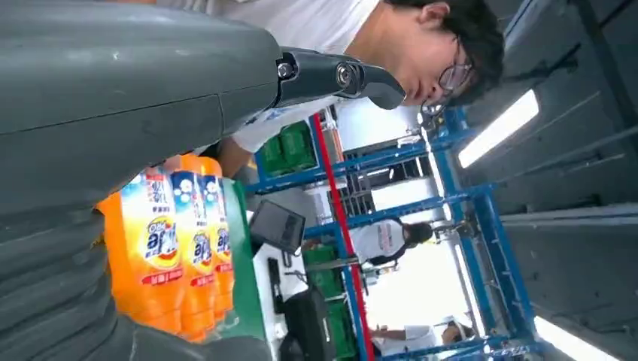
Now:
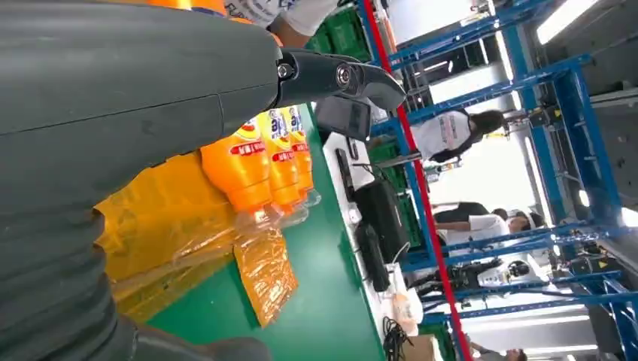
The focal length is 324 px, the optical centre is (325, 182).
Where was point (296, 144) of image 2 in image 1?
[220, 264]
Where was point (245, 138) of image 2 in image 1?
[161, 267]
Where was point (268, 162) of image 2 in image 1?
[183, 288]
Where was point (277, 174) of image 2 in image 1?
[192, 300]
